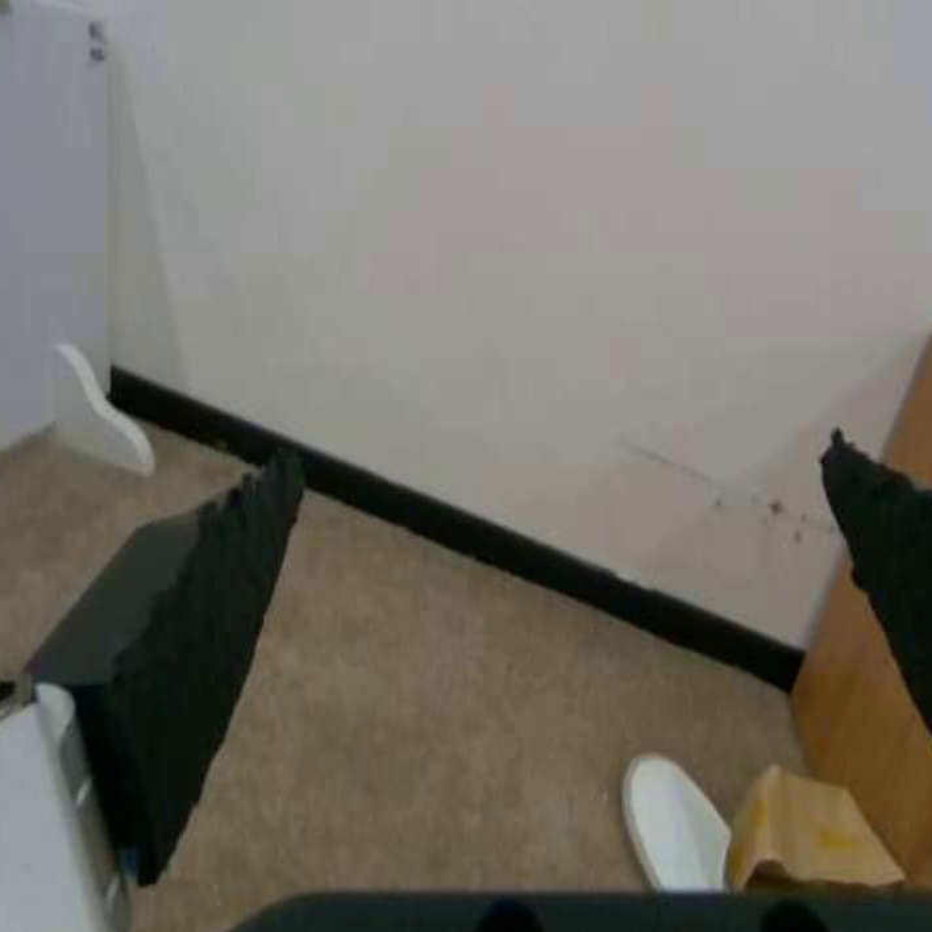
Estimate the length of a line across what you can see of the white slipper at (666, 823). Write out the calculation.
Physical size ≈ 10.4 cm
Opposite edges: (625, 823), (725, 823)
Size in pixels = 725 - 625 = 100 px
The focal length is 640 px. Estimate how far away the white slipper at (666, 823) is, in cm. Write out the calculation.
Depth = focal length × physical size / size in pixels = 640 × 10.4 / 100 = 66.6 cm
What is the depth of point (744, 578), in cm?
91.8
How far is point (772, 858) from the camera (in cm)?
58.6
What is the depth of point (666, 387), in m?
0.852
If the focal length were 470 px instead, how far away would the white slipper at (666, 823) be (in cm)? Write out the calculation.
Depth = focal length × physical size / size in pixels = 470 × 10.4 / 100 = 48.9 cm
